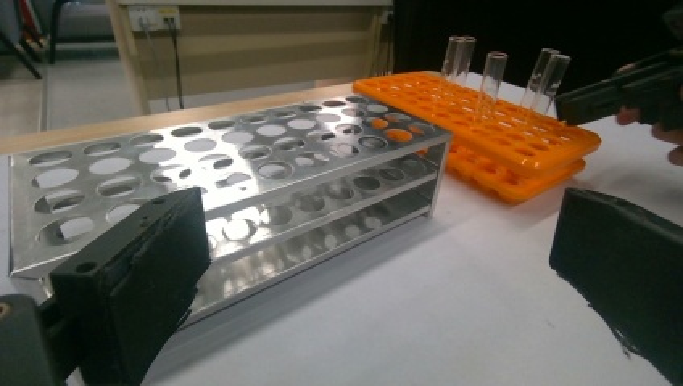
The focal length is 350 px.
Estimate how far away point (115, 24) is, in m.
1.411
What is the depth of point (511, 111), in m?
0.370
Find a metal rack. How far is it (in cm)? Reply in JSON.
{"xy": [316, 172], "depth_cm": 18.9}
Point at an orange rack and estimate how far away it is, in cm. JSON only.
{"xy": [517, 150], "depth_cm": 29.5}
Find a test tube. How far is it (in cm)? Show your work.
Pixel: (558, 63)
Edge pixels: (537, 112), (562, 54)
Size in pixels = √((562 - 537)² + (112 - 54)²) = 63 px
True size ≈ 5.5 cm
Depth = focal length × true size / size in pixels = 350 × 5.5 / 63 = 30.6 cm
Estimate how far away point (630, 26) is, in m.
0.903
